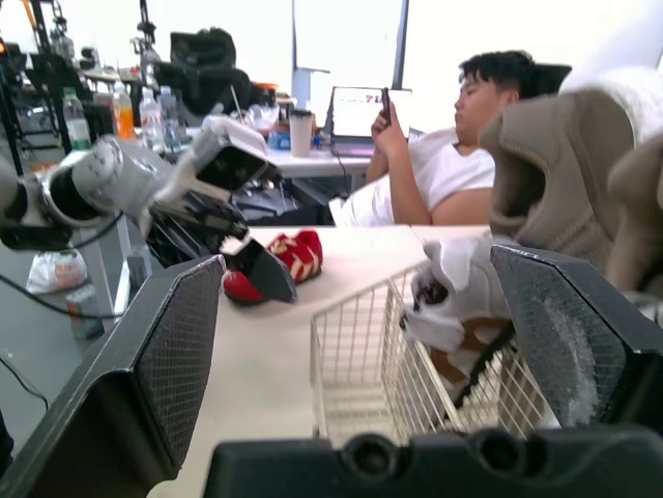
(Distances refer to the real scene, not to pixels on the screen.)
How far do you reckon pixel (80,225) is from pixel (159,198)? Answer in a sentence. They're about 14.8 cm apart.
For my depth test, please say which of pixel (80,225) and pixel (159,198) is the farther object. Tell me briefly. Pixel (80,225), by depth.
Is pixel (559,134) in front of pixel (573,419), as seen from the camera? No
